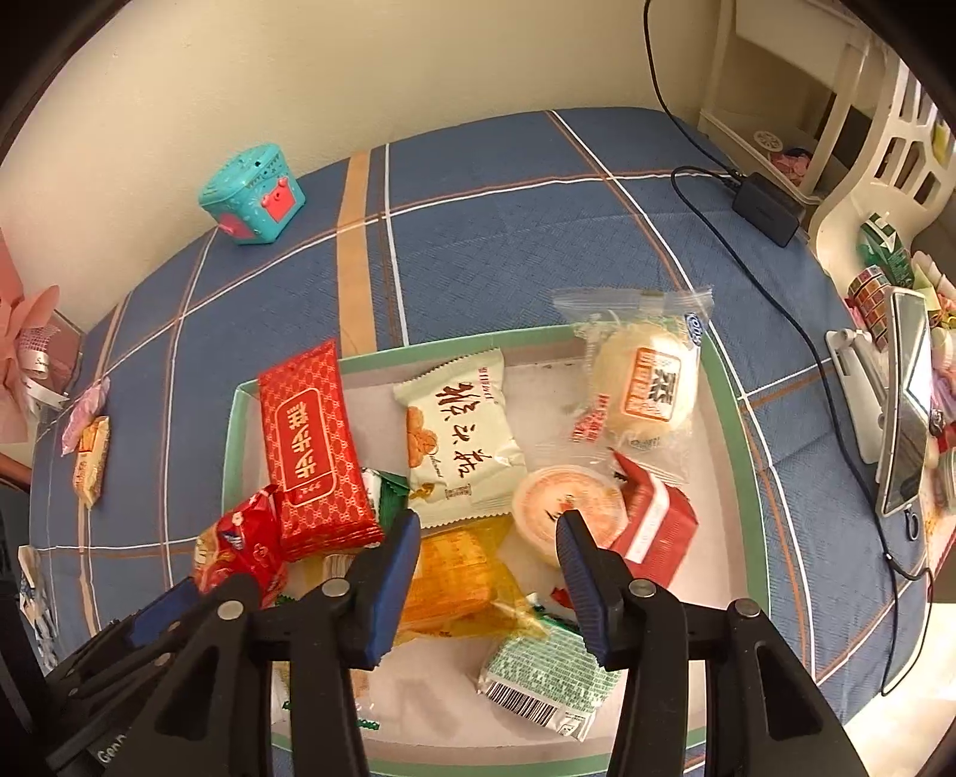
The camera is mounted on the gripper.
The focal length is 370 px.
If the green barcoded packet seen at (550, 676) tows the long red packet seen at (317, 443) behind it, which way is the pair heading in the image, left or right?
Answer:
right
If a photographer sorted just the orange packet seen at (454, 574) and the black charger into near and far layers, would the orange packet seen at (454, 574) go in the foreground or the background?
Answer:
the foreground
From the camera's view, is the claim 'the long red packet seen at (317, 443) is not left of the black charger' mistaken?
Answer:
yes
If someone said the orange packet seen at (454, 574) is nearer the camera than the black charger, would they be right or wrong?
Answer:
right
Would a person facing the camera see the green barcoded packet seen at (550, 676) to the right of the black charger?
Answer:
yes
